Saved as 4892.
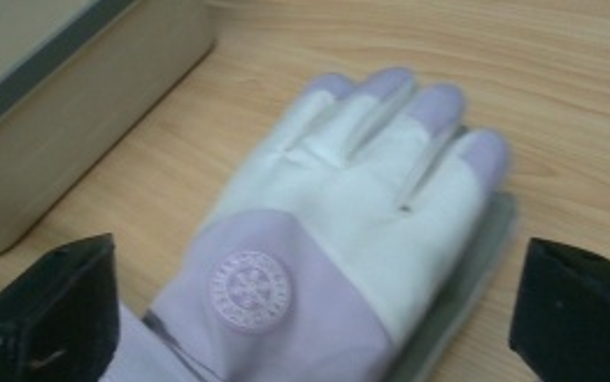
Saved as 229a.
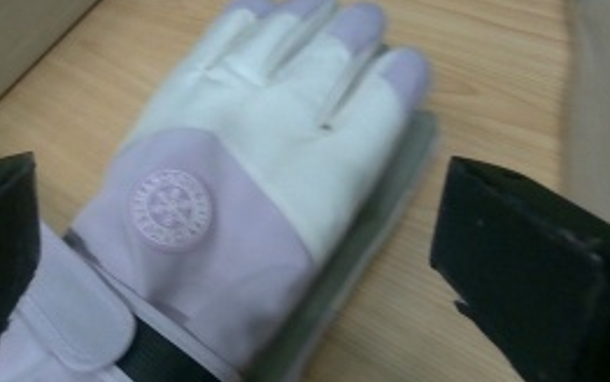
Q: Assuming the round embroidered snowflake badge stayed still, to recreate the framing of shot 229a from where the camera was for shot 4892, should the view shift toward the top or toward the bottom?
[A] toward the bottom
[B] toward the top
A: [A]
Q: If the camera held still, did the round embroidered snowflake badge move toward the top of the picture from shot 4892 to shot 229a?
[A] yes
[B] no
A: [A]
